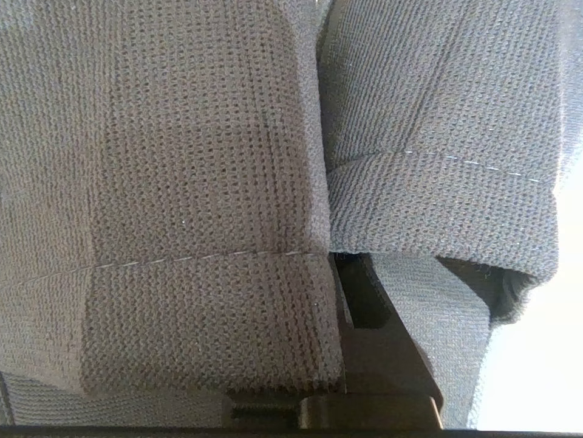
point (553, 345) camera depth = 61.9 centimeters
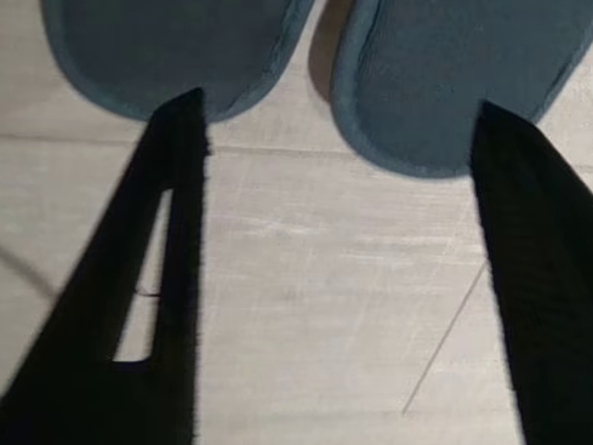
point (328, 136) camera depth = 29.5 centimeters
